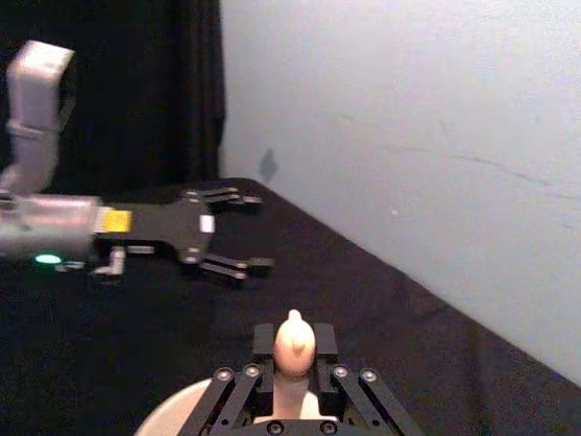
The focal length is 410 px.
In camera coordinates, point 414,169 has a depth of 522 mm.
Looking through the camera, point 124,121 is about 888 mm away.
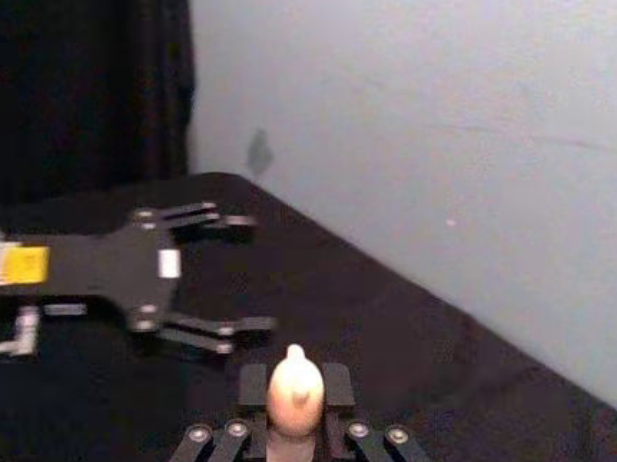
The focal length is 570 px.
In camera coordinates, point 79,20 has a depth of 808 mm.
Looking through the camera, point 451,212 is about 519 mm away.
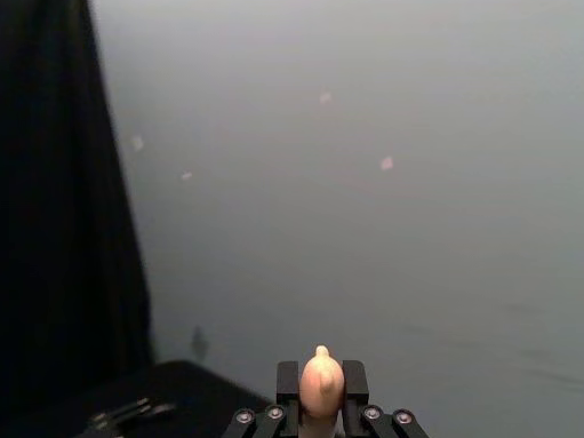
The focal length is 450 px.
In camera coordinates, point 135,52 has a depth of 874 mm.
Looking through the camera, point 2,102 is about 885 mm away.
